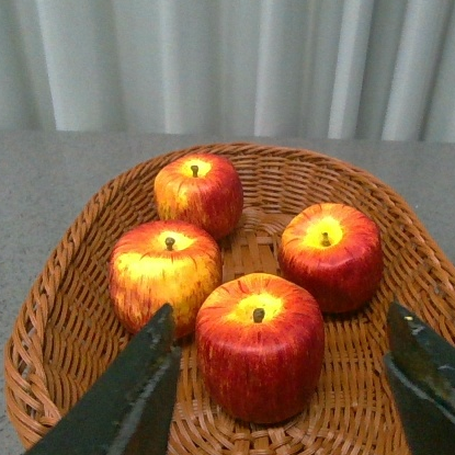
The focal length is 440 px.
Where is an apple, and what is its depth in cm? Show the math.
Position in the image: (260, 328)
Endpoints: (259, 273), (259, 422)
Apparent span = 422 - 273 = 149 px
Physical span ≈ 7.4 cm
Depth = focal length × physical span / apparent span = 440 × 7.4 / 149 = 21.9 cm
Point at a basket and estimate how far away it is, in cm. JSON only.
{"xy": [68, 336], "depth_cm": 23.4}
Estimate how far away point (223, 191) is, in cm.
33.1
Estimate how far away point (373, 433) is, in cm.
22.0
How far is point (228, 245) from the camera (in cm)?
37.0
